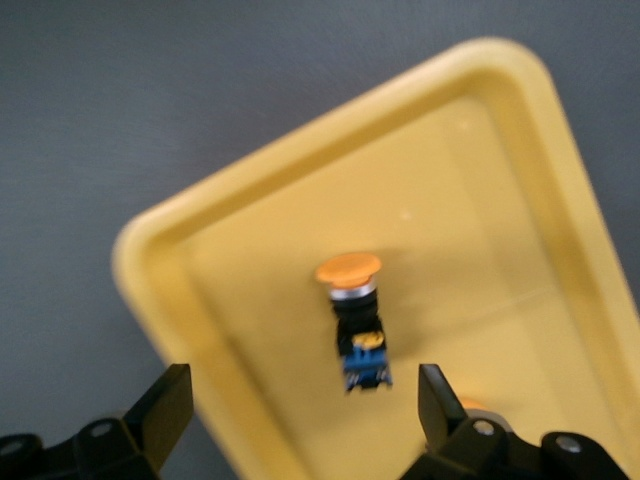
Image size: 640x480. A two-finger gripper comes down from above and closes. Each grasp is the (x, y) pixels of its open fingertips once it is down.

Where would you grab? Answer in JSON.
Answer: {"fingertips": [[320, 318], [398, 311]]}

